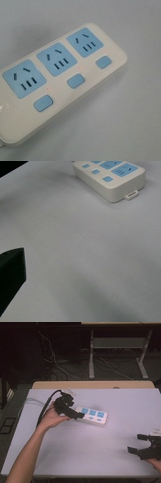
* **the point at <86, 128> z-depth:** 213 mm
* **larger camera distance the point at <81, 22> or the power strip at <59, 80>:** the point at <81, 22>
* **the point at <101, 8> camera distance:** 303 mm
* **distance to the point at <110, 92> minus distance to the point at <15, 77>:** 50 mm
